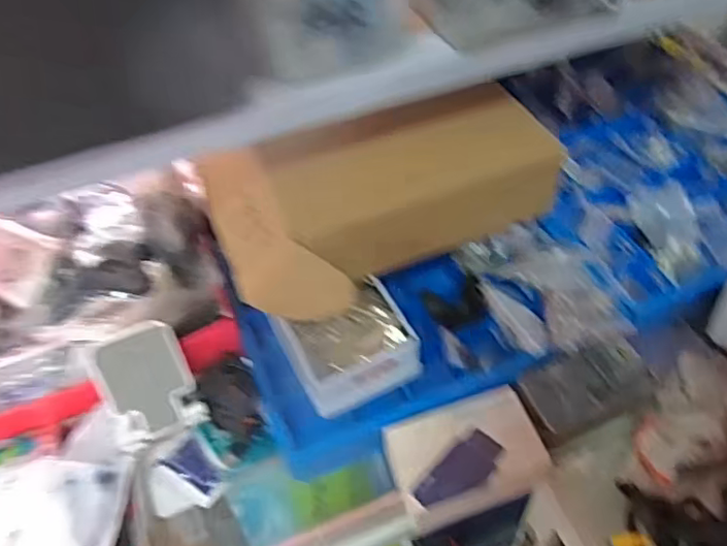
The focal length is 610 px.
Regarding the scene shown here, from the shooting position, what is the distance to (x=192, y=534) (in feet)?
2.301

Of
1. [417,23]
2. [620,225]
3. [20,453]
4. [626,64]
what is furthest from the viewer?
[626,64]

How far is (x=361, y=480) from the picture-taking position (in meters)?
0.674

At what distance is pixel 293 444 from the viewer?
53.1cm

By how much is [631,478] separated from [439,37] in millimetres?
393

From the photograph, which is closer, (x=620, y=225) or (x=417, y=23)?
(x=417, y=23)

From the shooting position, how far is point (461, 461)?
1.626 ft

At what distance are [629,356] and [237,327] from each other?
0.350 metres

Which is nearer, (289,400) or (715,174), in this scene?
(289,400)

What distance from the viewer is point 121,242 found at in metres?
0.639

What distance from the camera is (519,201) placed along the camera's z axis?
0.592 m

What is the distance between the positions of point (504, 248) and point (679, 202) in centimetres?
19.4

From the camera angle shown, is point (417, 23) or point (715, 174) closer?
point (417, 23)

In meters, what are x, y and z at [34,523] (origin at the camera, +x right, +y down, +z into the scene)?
(-0.248, 0.190, 0.483)

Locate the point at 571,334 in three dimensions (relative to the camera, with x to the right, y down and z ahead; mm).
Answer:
(189, 56, 545)

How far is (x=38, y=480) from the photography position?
0.513 metres

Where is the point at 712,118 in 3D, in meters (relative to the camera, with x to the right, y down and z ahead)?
(0.428, -0.190, 0.728)

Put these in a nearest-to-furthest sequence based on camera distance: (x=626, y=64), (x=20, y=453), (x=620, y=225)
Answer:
1. (x=20, y=453)
2. (x=620, y=225)
3. (x=626, y=64)

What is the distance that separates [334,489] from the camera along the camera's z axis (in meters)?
0.699

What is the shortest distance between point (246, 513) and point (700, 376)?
498mm

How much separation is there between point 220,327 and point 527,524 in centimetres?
35.9

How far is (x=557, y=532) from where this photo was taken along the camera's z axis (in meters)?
0.536

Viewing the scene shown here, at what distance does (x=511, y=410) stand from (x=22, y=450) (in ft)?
1.351
